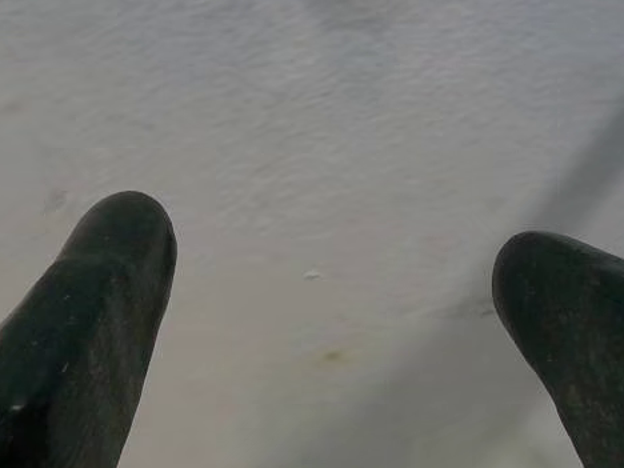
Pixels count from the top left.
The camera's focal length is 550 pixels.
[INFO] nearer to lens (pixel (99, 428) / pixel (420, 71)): Pixel (99, 428).
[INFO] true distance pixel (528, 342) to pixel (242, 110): 10.3 cm.
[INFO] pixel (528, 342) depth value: 9.5 cm.
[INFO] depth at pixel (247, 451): 29.5 cm.
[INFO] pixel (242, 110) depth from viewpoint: 15.9 cm.
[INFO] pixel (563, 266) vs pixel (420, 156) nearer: Pixel (563, 266).
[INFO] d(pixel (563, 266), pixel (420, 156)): 9.7 cm.
